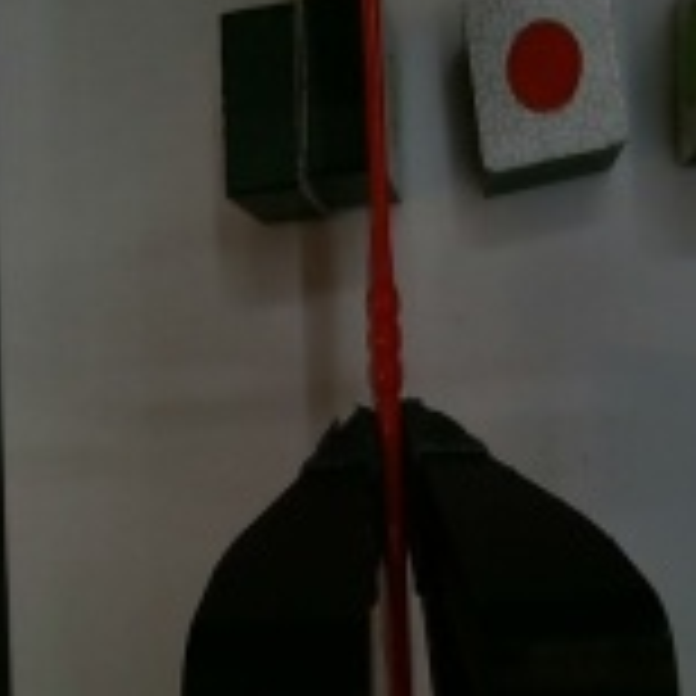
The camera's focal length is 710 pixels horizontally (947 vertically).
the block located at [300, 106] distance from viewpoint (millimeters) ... 173
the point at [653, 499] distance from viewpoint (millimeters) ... 190
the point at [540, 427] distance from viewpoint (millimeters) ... 194
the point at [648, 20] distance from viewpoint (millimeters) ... 193
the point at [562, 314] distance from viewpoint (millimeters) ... 195
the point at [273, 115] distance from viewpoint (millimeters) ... 174
